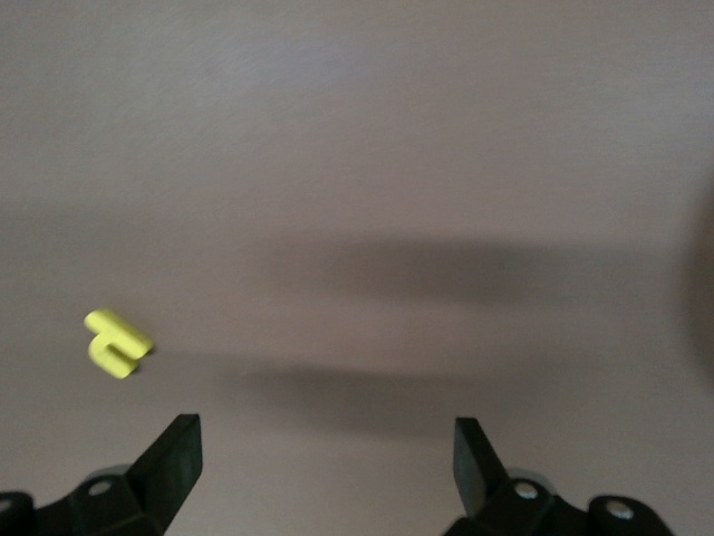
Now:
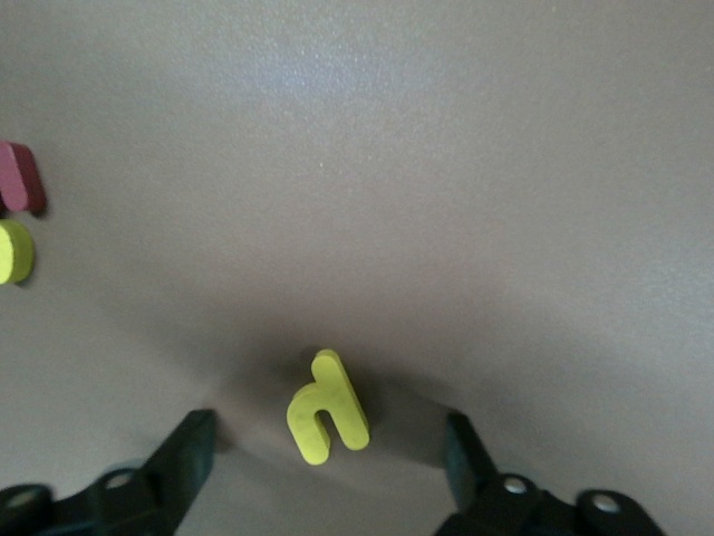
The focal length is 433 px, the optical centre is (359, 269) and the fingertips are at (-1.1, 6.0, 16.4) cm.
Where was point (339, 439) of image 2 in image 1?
[127, 354]
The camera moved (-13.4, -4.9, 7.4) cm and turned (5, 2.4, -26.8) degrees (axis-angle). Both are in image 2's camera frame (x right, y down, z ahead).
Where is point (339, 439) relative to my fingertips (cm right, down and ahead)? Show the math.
Match in image 1: (127, 354)
Lens distortion: small
Without the rotation = (127, 354) rotated by (-5, -2.4, 26.8) degrees = (78, 272)
Parallax in x = 78 - 339 = -261 px
Pixels from centre = 78 - 359 = -281 px
Depth = (focal length * move right - pixels from centre * move ahead) / parallax = (433 * (-13.4) - (-281) * 7.4) / (-261) = (-5802.2 - (-2079.4)) / (-261) = -3722.8 / (-261) = 14.3 cm
Right of the camera = (x - centre x) * depth / focal length = (339 - 359) * 14.3 / 433 = -0.7 cm
Down from the camera = (y - centre y) * depth / focal length = (439 - 269) * 14.3 / 433 = 5.6 cm
Offset = (right, down, depth) - fingertips = (-0.7, 5.6, 14.3) - (-1.1, 6.0, 16.4) = (0.4, -0.4, -2.1) cm
If I closed now, would that point be between the fingertips? yes
